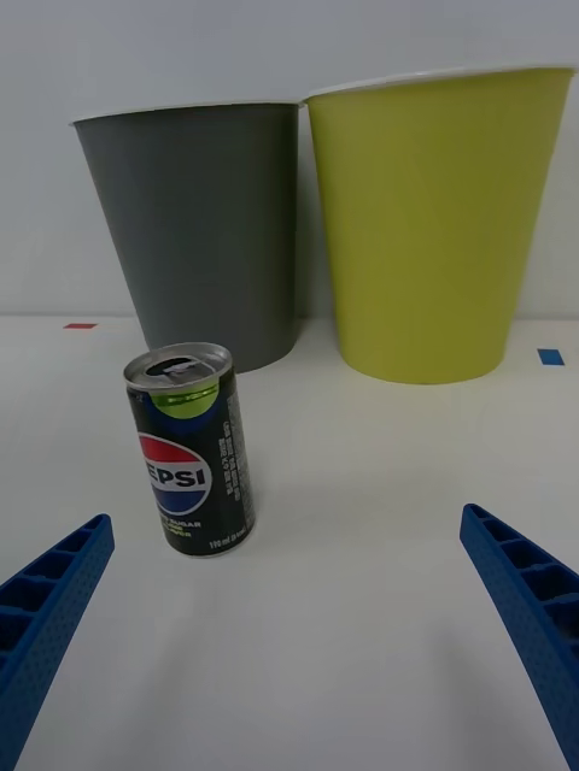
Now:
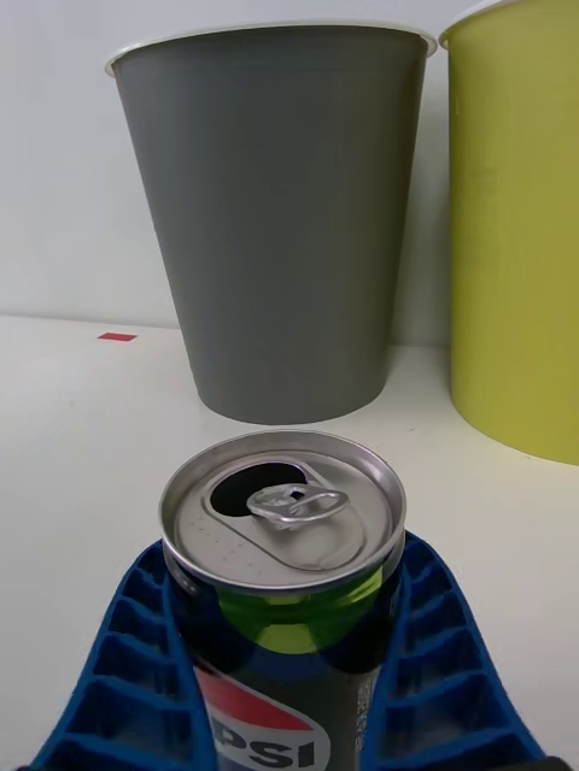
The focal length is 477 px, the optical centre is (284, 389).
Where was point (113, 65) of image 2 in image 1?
[75, 123]
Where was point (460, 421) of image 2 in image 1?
[342, 364]
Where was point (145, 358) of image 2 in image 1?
[106, 340]
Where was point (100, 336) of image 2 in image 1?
[66, 326]
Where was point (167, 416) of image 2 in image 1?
hidden
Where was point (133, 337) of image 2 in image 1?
[94, 325]
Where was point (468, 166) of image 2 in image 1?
[324, 188]
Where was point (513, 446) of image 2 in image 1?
[374, 376]
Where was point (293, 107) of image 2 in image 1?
[203, 155]
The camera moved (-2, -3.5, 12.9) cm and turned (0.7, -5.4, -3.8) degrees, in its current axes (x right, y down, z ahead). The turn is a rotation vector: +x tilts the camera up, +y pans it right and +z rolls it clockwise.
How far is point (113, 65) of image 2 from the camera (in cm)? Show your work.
Match in image 1: (75, 123)
Lens distortion: too large to triangulate
Depth by eye ≈ 26.2 cm
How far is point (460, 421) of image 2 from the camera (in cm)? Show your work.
Match in image 1: (342, 364)
Lens distortion: small
Corrected for the turn = (342, 364) rotated by (-0.7, 5.4, 3.8) degrees = (390, 375)
Shift in x = 390 - 460 = -70 px
Pixels from centre = 390 - 284 = 106 px
Depth = (focal length × move right - pixels from centre × move ahead) / shift = (477 × (-2) - 106 × 12.9) / (-70) = (-954 - 1367.4) / (-70) = -2321.4 / (-70) = 33.2 cm
